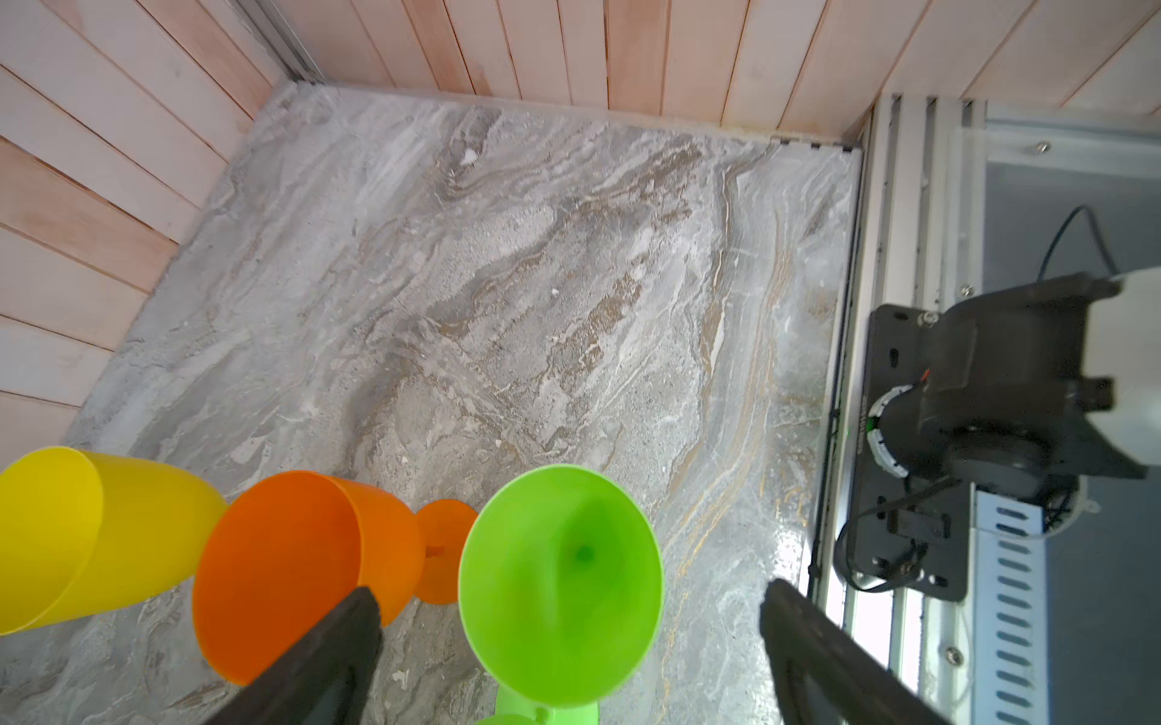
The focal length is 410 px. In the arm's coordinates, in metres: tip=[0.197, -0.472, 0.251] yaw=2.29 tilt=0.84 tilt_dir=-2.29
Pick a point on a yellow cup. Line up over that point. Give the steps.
Yellow cup: pixel (106, 522)
Going straight down, the gripper lands at: (616, 554)
Error right in the picture ~ -0.244 m
Error up in the picture ~ 0.019 m
Picture right, in the arm's axes = (cos(yaw), sin(yaw)) = (cos(2.29), sin(2.29)) = (-0.659, 0.752)
Picture up, in the arm's axes = (-sin(yaw), cos(yaw)) = (-0.752, -0.659)
Move = error right * picture right + error up * picture up = -0.244 * (-0.659, 0.752) + 0.019 * (-0.752, -0.659) = (0.147, -0.196) m
Target = tip + move = (0.197, -0.472) + (0.147, -0.196) = (0.344, -0.668) m
Length of the move = sqrt(0.147**2 + (-0.196)**2) = 0.245 m
Lined up before moving (within 0.02 m)? 0.245 >= 0.02, so no
